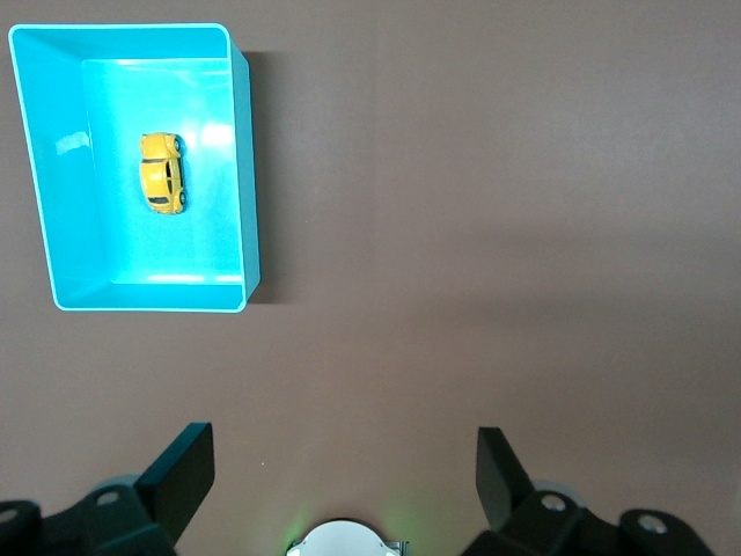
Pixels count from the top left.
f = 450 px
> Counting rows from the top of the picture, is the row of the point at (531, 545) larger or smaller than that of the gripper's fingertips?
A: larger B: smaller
A
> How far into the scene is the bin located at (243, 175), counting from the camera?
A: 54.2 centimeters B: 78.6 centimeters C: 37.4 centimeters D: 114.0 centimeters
A
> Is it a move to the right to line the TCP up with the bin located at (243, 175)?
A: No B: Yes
A
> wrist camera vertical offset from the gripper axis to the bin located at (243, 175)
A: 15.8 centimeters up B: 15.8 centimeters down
A
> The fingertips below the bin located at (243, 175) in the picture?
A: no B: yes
B
